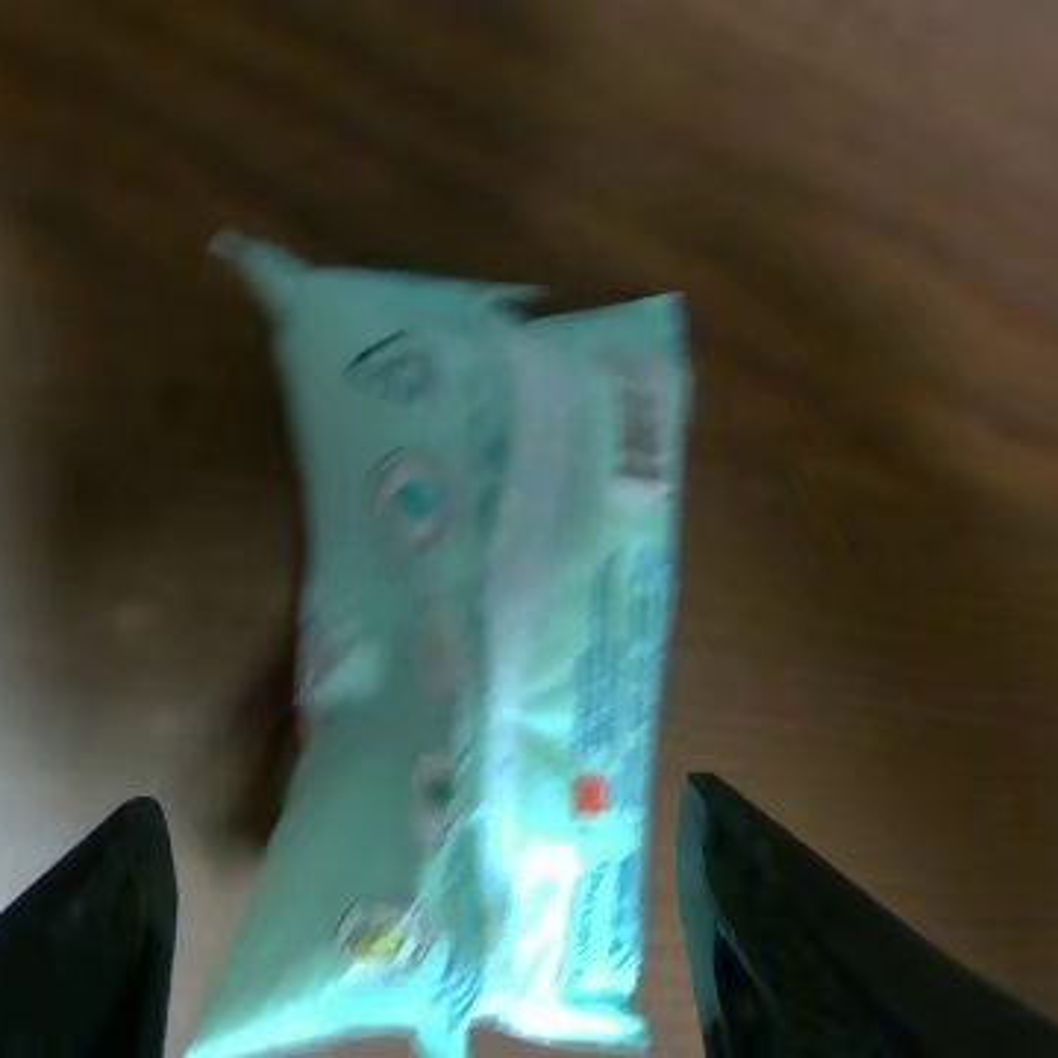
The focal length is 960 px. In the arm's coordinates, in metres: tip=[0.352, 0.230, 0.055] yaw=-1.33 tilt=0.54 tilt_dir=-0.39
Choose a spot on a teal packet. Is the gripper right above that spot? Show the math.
Teal packet: at (445, 912)
Where the gripper would land: (323, 794)
Offset right in the image: about 0.014 m
Offset up in the image: about -0.014 m
Image right, in the arm's axes = (cos(yaw), sin(yaw)) = (cos(-1.33), sin(-1.33)) = (0.238, -0.971)
Image up, in the arm's axes = (-sin(yaw), cos(yaw)) = (0.971, 0.238)
Move = offset right * image right + offset up * image up = 0.014 * (0.238, -0.971) + (-0.014) * (0.971, 0.238) = (-0.010, -0.017) m
Goal = tip + move = (0.352, 0.230) + (-0.010, -0.017) = (0.342, 0.213) m
Length of the move = sqrt((-0.010)^2 + (-0.017)^2) = 0.01972 m
Lined up (within 0.02 m)? 0.01972 < 0.02, so yes
